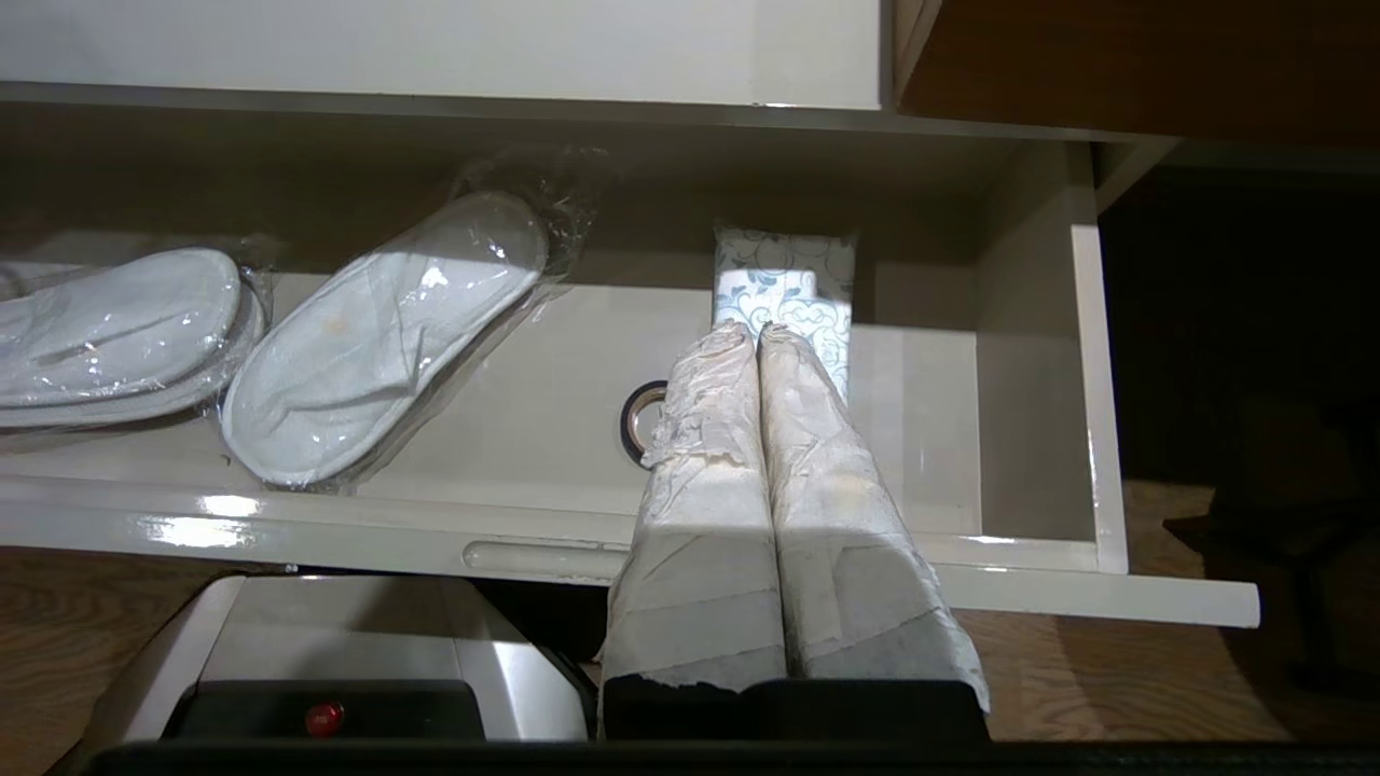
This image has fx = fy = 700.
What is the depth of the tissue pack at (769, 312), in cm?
50.6
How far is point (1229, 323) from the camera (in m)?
0.954
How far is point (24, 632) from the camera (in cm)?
85.9
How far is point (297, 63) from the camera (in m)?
0.360
